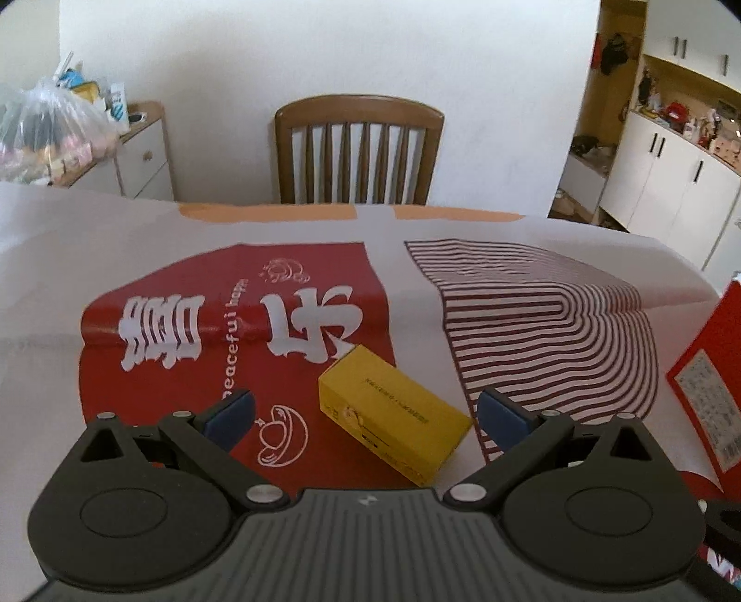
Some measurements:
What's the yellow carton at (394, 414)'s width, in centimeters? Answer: Around 4.0 cm
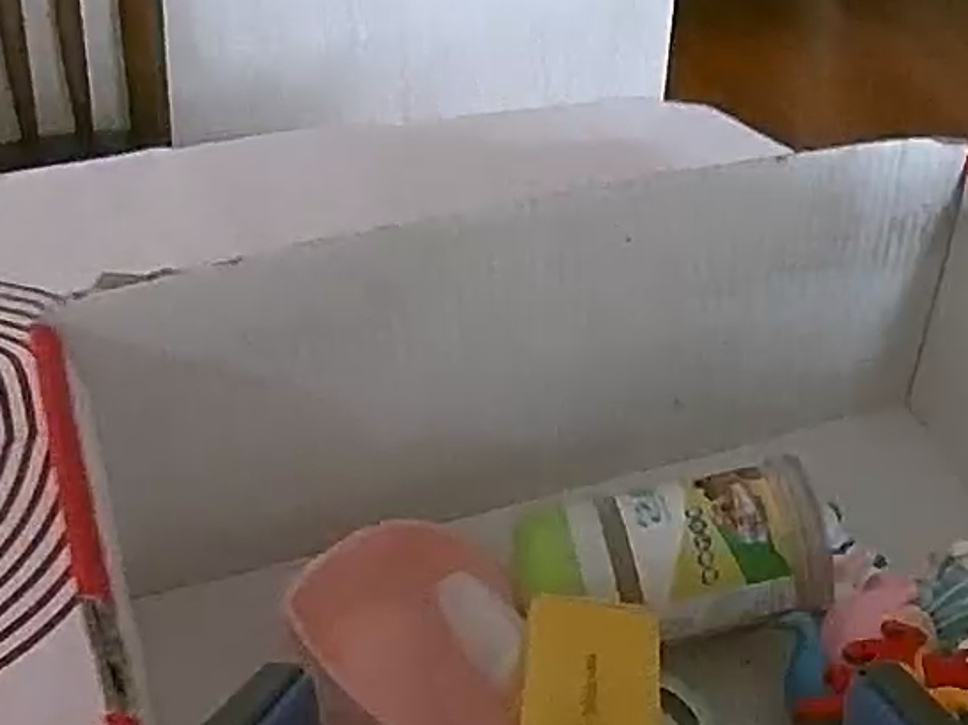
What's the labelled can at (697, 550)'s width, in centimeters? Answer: Around 4.5 cm
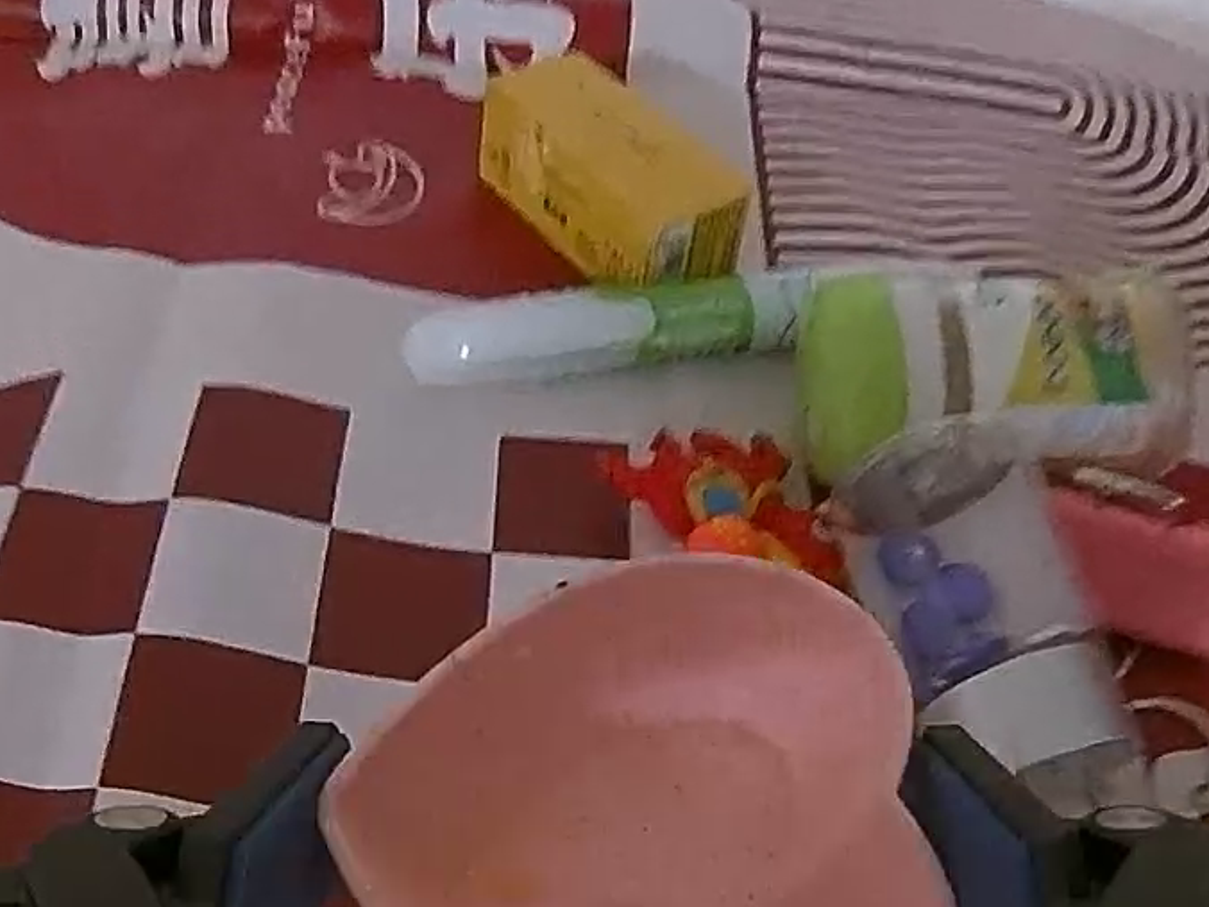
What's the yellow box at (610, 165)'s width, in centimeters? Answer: Around 4.4 cm
